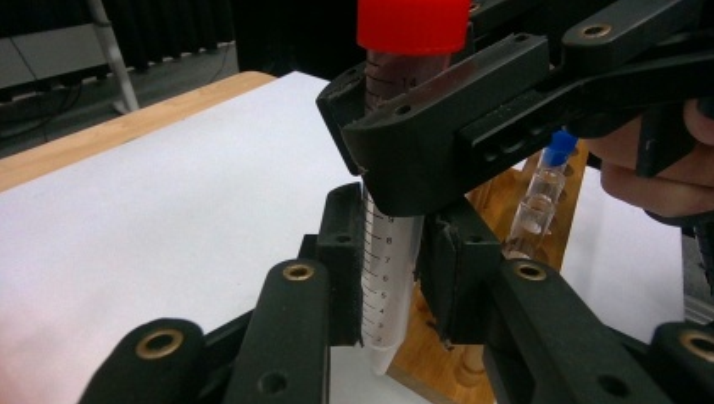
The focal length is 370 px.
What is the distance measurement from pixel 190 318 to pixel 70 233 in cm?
13.5

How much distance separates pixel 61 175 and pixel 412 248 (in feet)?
1.229

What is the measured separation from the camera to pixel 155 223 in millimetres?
295

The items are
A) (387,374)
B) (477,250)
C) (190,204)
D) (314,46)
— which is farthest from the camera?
(314,46)

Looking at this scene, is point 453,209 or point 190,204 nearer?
point 453,209

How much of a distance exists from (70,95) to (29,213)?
1.914 meters

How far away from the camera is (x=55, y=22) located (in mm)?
1557

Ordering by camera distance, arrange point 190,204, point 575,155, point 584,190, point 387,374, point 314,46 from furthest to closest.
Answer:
point 314,46
point 584,190
point 190,204
point 575,155
point 387,374

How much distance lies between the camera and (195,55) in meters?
2.265

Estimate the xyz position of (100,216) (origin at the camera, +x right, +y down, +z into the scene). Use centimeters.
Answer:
(-20.8, 1.2, 29.7)

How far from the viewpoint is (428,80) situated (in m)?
0.076

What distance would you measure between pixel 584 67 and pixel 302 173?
0.307 m

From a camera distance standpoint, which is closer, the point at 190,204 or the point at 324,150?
the point at 190,204

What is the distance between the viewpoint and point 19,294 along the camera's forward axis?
237 millimetres

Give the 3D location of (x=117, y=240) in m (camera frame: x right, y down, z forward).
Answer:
(-0.182, 0.029, 0.278)

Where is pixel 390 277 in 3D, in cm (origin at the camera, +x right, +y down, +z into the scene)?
(0.9, 2.0, 9.6)

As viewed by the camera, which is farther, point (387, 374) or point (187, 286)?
point (187, 286)

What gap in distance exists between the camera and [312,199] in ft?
1.084

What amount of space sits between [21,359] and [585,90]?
291 millimetres

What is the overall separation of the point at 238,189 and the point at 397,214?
0.280 metres

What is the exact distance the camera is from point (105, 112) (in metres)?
1.669

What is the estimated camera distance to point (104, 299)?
238 millimetres

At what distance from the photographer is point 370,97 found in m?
0.083
